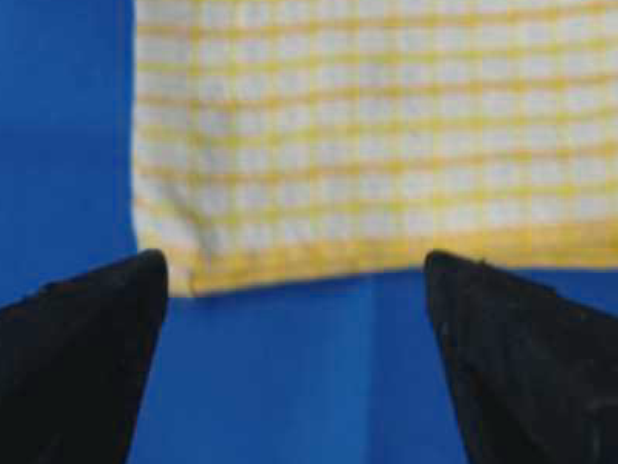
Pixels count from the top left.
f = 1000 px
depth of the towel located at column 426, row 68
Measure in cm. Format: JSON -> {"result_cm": 32.3}
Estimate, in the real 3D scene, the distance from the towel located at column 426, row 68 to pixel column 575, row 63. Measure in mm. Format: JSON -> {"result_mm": 47}
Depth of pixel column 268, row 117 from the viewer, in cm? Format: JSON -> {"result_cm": 32.2}
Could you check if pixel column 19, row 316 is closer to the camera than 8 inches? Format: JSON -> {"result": true}
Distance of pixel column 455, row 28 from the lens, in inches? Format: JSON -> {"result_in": 12.9}
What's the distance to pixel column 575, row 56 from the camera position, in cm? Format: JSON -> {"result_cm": 31.9}
